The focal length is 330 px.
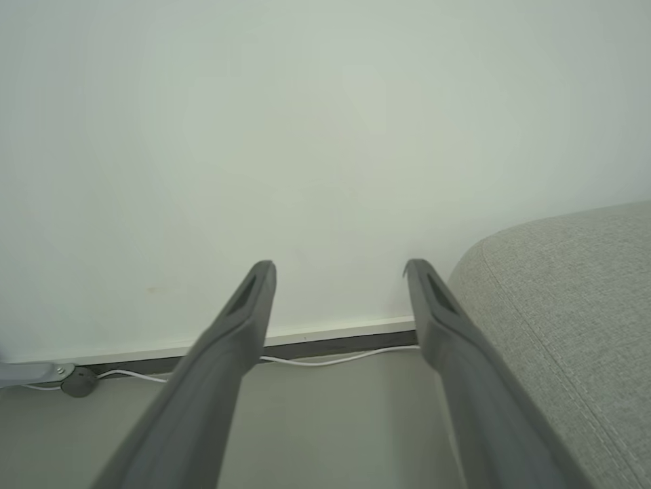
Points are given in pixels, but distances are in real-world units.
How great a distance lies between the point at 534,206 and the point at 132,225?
58.5cm

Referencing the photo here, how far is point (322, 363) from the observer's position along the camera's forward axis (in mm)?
591

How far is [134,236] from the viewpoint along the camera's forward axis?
0.502 m

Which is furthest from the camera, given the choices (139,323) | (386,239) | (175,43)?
(139,323)

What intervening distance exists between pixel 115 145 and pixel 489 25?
1.556 ft

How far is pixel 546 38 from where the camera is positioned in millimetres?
366

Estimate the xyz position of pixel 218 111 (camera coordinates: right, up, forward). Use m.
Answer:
(-0.131, 0.164, 0.414)

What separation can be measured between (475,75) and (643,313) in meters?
0.312

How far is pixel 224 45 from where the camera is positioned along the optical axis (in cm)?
37.7

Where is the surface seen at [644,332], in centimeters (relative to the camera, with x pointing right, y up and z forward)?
(18.6, -5.1, 18.7)

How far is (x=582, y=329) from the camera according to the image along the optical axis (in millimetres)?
208

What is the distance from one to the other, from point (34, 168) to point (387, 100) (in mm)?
476

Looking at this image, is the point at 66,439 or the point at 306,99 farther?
the point at 66,439

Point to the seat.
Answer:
(628, 327)

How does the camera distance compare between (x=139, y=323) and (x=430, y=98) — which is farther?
(x=139, y=323)

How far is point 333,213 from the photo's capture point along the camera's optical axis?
487mm

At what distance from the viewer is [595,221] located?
0.290m

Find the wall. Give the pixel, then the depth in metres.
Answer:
(302, 135), 0.430 metres

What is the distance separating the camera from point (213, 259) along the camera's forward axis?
52.5cm
